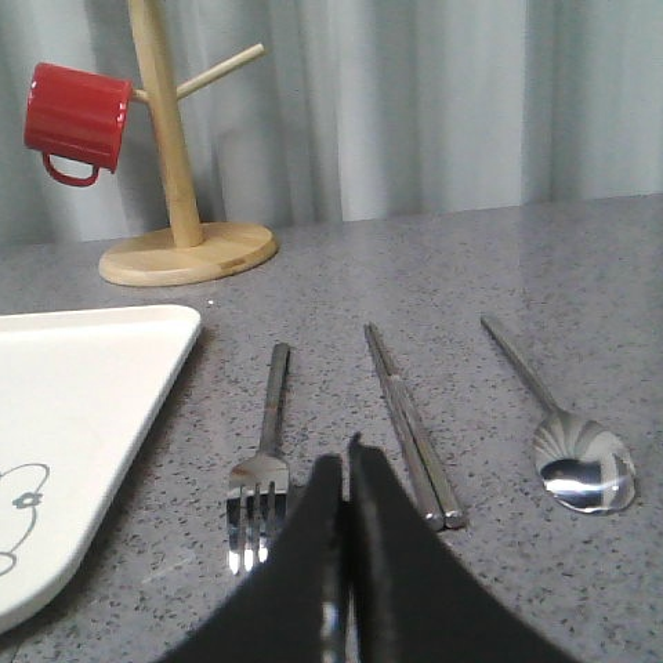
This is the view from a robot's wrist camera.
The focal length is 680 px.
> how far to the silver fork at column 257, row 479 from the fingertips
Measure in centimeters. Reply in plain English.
Right now, the silver fork at column 257, row 479 is 15.4 centimeters from the gripper tips.
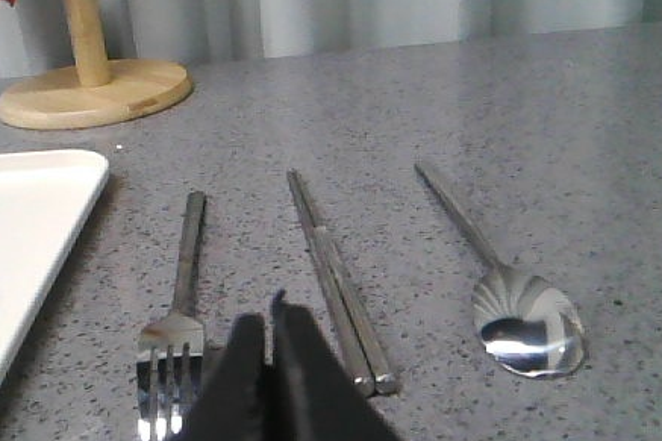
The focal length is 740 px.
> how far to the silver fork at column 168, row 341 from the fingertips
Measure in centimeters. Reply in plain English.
Right now, the silver fork at column 168, row 341 is 15.5 centimeters from the gripper tips.
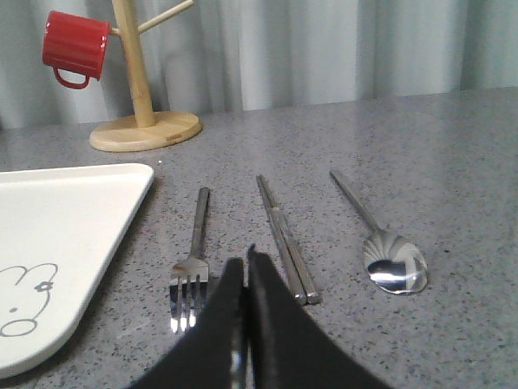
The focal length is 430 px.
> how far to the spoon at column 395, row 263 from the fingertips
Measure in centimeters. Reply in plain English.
Right now, the spoon at column 395, row 263 is 17.4 centimeters from the gripper tips.
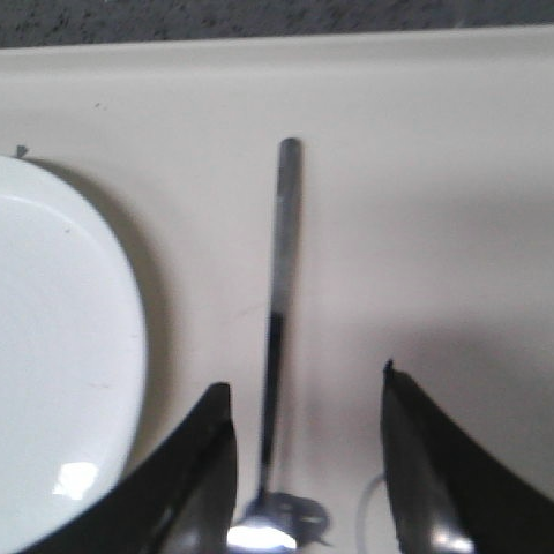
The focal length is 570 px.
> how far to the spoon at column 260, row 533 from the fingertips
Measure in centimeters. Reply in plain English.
Right now, the spoon at column 260, row 533 is 10.5 centimeters from the gripper tips.
